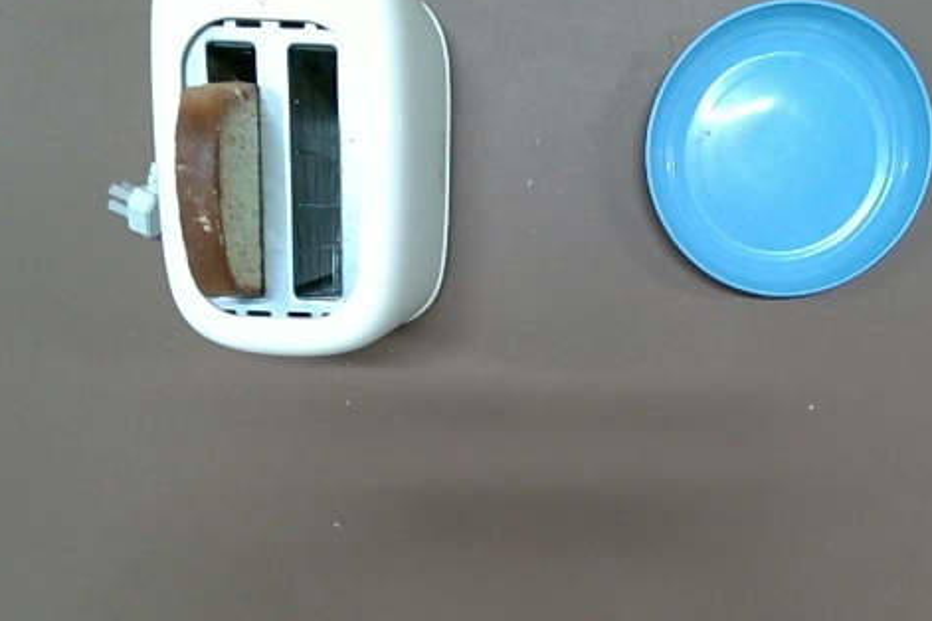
To slide the blue plate at x=792, y=125 toward the centre of the photo, which side of it should I push, right or left?
Answer:
right
If each half of the frame held a separate inventory, which half's inventory, right or left, would contain the blue plate at x=792, y=125?
Answer:
right
